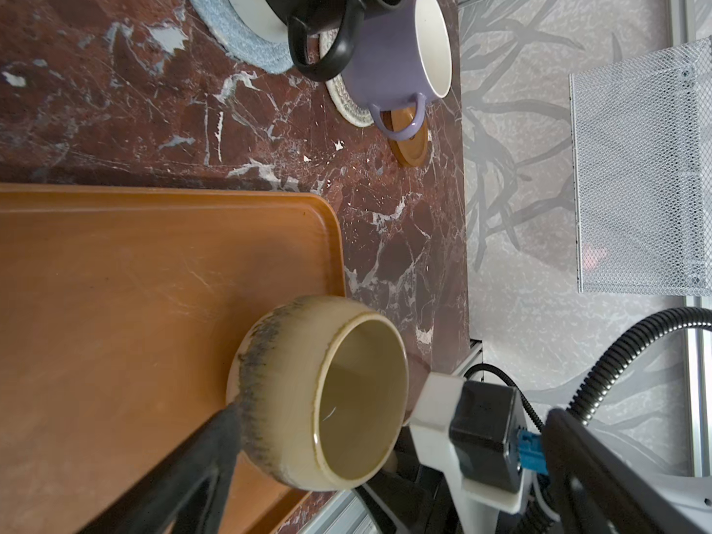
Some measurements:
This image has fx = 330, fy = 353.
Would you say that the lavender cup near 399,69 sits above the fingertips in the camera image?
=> Yes.
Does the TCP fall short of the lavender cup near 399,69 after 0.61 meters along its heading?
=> no
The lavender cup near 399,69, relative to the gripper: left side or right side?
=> To bring the tool in line with the lavender cup near 399,69, nudge it right.
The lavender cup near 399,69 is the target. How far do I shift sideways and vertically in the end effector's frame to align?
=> In the gripper's frame, pointing the fingers straight at the lavender cup near 399,69 calls for a shift of 0.013 meters right and 0.084 meters up.
